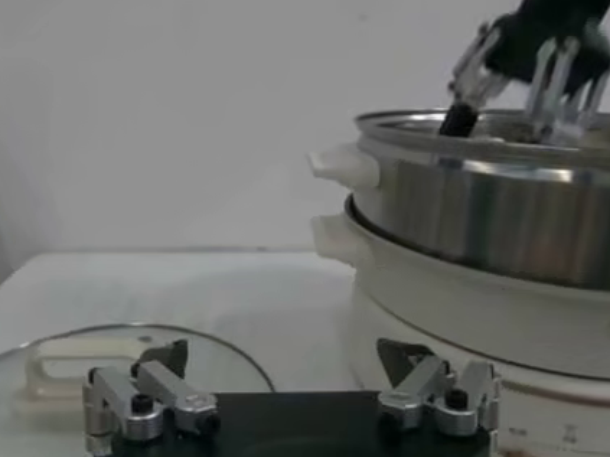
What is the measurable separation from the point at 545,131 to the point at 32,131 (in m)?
0.605

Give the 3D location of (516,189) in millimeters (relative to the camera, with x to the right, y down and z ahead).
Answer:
(111, -20, 262)

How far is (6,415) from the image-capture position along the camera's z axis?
0.342 m

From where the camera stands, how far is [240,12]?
60.0cm

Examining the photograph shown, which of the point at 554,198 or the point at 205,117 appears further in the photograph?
the point at 205,117

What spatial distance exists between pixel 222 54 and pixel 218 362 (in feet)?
1.304

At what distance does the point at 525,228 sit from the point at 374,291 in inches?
4.99

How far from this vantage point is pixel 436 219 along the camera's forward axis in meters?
0.298

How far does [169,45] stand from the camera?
60.1 centimetres

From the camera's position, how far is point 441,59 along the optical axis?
650 millimetres

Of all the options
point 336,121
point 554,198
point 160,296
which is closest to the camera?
point 554,198

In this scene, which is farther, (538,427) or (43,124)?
(43,124)

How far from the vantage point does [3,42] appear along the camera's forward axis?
57.4 centimetres

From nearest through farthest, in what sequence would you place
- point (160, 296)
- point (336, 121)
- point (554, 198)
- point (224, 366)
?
point (554, 198) < point (224, 366) < point (160, 296) < point (336, 121)

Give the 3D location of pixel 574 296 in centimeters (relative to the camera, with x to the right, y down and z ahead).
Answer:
(14.2, 3.6, 26.4)

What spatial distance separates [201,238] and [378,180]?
1.338 ft

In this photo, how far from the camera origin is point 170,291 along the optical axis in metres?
0.561

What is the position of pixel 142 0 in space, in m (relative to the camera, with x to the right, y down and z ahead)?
(-0.206, -0.287, 0.581)

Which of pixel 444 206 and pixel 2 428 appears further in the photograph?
pixel 2 428

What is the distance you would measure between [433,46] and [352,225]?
1.265 ft

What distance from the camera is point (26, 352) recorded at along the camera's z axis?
420 millimetres

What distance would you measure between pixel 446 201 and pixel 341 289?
317 millimetres

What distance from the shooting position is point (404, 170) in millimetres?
311
